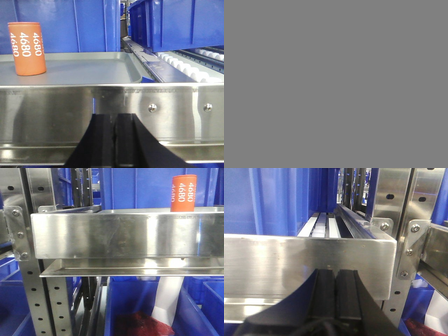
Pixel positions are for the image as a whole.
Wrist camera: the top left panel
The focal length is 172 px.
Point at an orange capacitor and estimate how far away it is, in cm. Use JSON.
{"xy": [27, 48], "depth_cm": 26.9}
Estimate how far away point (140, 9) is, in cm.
62.0
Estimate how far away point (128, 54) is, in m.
0.393
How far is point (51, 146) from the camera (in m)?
0.196
